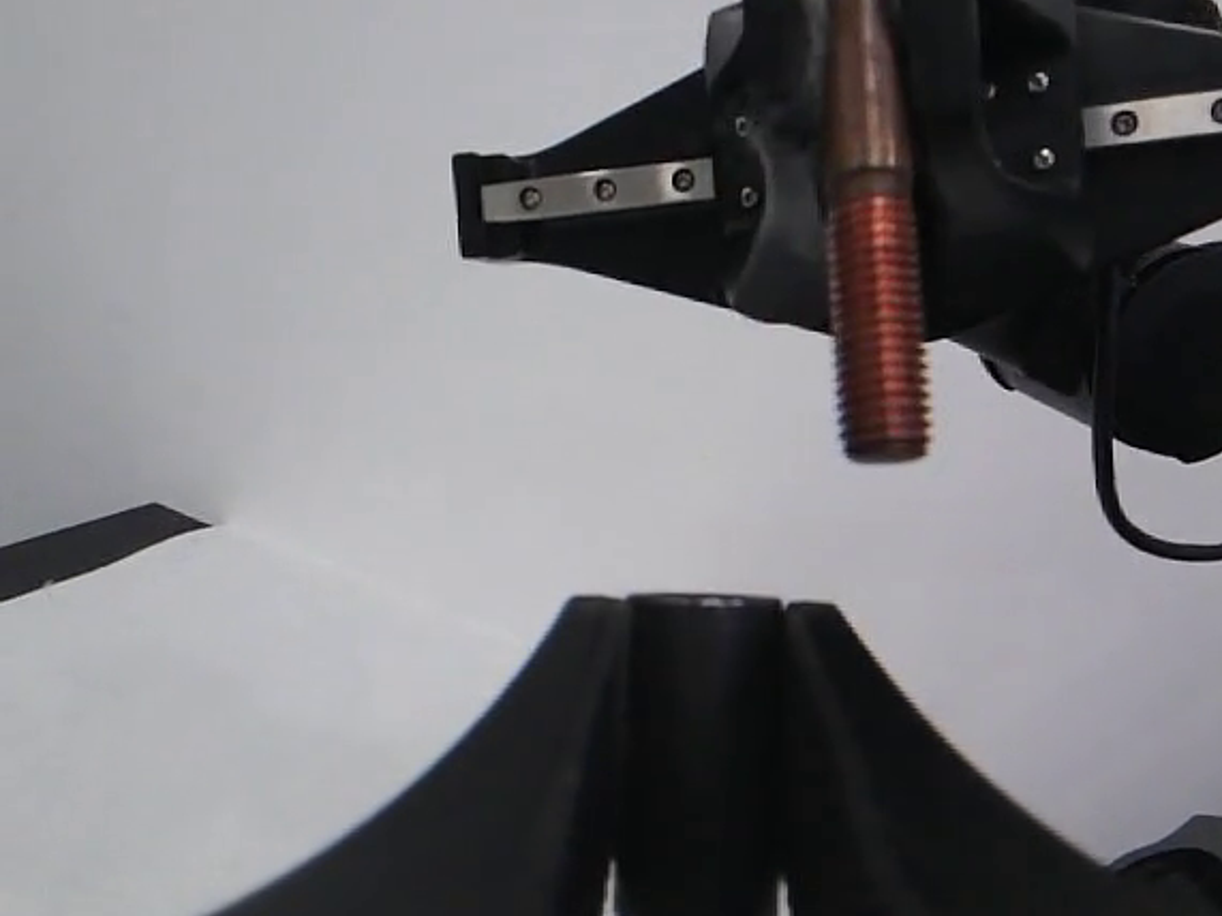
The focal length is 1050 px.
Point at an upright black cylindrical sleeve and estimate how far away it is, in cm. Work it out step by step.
Location: (698, 786)
Edges: (624, 765), (780, 770)
Size in pixels = sqrt((780 - 624)^2 + (770 - 765)^2) = 156 px
Actual size ≈ 1.6 cm
Distance = focal length * actual size / size in pixels = 1050 * 1.6 / 156 = 10.8 cm
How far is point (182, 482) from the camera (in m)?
0.837
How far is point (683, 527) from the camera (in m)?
0.731
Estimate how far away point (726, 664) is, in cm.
10.4
